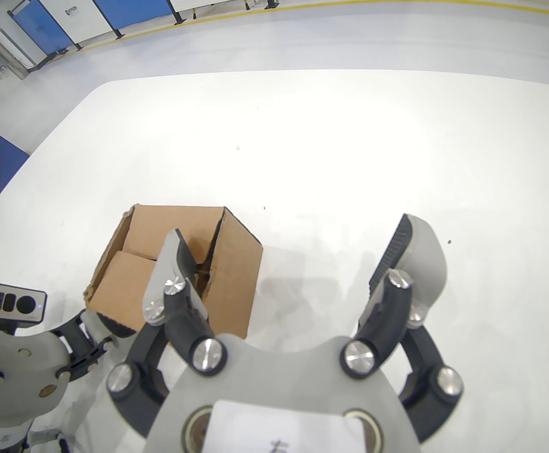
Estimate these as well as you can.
depth to the spot at (414, 92): 10.4 in
real distance the spot at (107, 157) to the spot at (402, 210): 17.3 in
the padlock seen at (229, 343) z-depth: padlock not visible
farther object (the carton seen at (233, 279) | the spot at (132, 47)): the spot at (132, 47)
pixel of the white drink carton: white drink carton not visible
